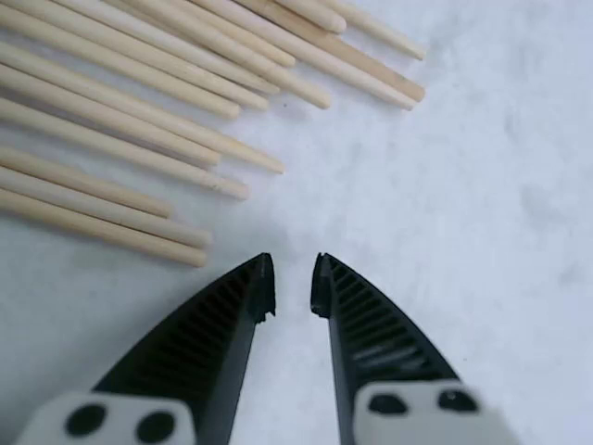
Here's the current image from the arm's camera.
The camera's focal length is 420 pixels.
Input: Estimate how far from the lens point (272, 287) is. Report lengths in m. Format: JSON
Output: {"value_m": 0.130}
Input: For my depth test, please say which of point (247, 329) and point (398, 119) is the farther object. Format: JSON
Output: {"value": "point (398, 119)"}
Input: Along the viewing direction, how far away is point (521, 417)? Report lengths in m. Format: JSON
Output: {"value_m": 0.177}
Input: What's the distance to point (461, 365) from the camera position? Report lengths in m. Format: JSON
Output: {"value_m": 0.169}
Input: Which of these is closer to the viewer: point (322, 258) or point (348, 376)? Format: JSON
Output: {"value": "point (348, 376)"}
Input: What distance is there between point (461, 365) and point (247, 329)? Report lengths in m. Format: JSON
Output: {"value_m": 0.101}
